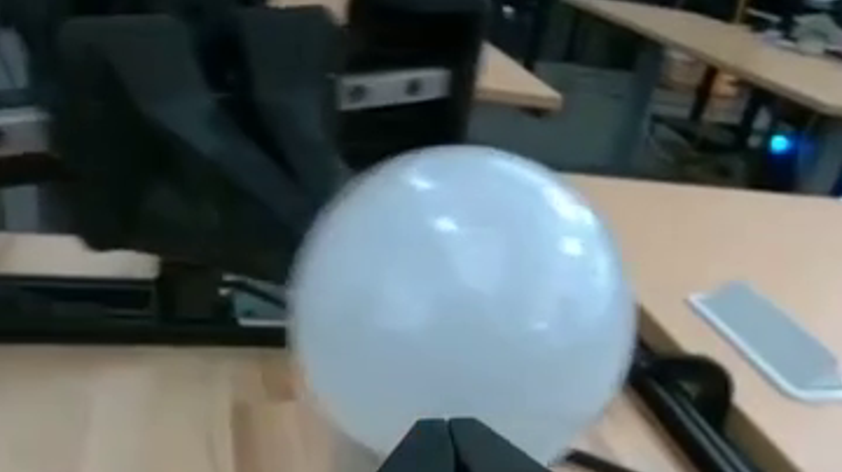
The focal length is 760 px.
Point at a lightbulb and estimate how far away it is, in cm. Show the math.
Pixel: (461, 311)
Edge pixels: (294, 350), (622, 275)
Span in pixels = √((622 - 294)² + (350 - 275)²) = 336 px
Physical span ≈ 5.6 cm
Depth = focal length · physical span / span in pixels = 760 · 5.6 / 336 = 12.7 cm
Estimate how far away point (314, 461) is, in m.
0.496
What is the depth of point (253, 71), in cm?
18.1
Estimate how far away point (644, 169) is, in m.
3.440
